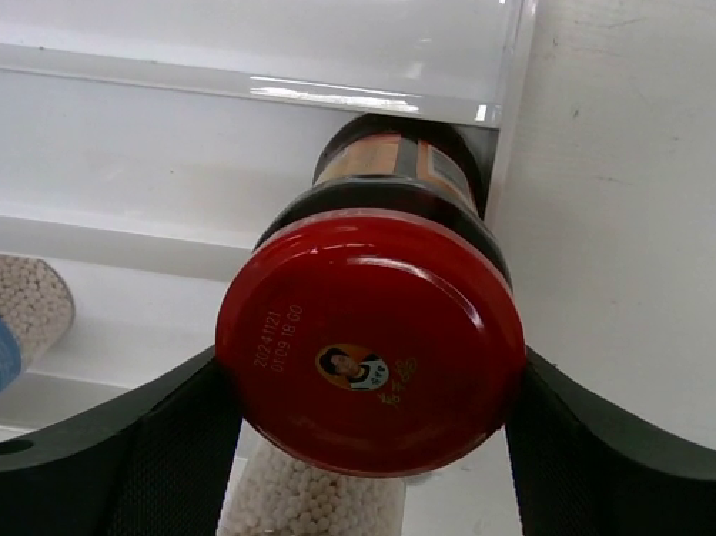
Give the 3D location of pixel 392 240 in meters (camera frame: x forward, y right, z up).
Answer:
(0.108, 0.007, 0.005)

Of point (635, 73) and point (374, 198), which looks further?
point (635, 73)

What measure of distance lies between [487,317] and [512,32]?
0.138 metres

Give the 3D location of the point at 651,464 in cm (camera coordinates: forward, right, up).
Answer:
(6.4, 3.5, -2.4)

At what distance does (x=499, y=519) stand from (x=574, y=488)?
0.945 ft

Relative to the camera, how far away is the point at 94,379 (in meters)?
0.329

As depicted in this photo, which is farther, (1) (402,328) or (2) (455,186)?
(2) (455,186)

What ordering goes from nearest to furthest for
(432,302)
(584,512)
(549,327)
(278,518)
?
(584,512)
(432,302)
(278,518)
(549,327)

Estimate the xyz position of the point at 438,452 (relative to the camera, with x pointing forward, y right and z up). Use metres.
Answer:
(0.125, 0.018, -0.042)

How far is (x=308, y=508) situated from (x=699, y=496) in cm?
13.5

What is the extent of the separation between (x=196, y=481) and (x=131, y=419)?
0.025m

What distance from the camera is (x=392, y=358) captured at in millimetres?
116

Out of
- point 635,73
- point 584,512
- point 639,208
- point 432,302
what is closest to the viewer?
point 584,512

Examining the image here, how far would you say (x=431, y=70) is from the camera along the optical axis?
215 mm

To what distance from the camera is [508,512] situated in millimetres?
331

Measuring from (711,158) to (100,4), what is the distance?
0.250 meters

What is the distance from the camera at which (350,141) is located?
0.683ft

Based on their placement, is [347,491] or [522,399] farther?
[347,491]

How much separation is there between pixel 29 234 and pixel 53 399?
0.103 metres

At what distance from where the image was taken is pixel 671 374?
26.5cm

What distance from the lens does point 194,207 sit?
0.262 m

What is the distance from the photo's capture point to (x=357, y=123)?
226 millimetres

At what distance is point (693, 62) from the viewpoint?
202mm
